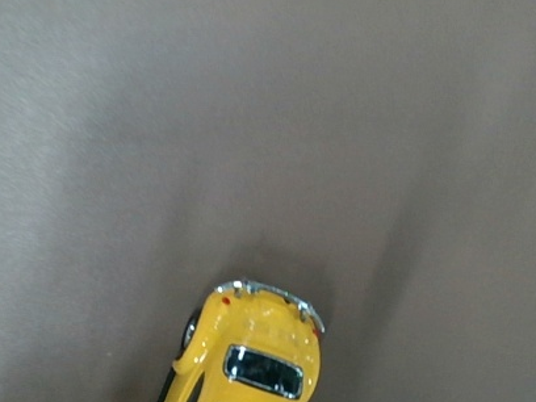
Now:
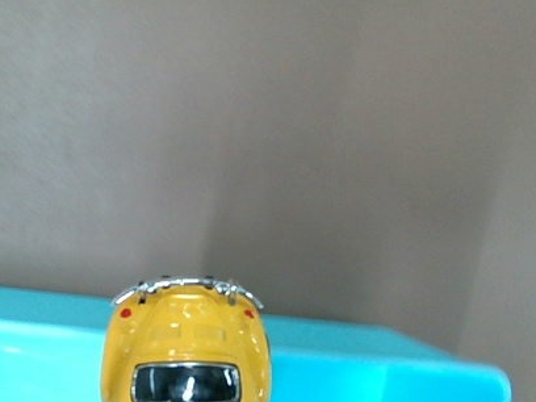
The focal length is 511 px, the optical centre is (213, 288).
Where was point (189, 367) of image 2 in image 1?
moved
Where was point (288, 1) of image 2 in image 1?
[385, 204]
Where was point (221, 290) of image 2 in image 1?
moved
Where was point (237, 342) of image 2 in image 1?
moved
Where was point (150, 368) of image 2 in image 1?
moved
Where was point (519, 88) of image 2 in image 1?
out of view
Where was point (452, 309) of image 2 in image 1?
out of view
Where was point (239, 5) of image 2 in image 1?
[307, 201]
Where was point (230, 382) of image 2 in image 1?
moved
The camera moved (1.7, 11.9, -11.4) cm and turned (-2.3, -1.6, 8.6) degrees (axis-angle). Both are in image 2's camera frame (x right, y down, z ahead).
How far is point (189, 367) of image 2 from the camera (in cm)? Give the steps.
Match in image 1: it moved, so can't triangulate
Depth ≈ 12.0 cm
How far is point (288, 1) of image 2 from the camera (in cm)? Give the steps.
Match in image 1: (385, 204)
Lens distortion: small
With the camera's turn undone = (385, 204) rotated by (2.3, 1.6, -8.6) degrees = (386, 156)
Shift in y = 156 - 1 = 155 px
Pixels from centre = 156 - 288 = -132 px
Depth = (focal length · move down - pixels from centre · move ahead) / shift = (511 · 11.9 - (-132) · (-11.4)) / 155 = (6080.9 - 1504.8) / 155 = 4576.1 / 155 = 29.5 cm
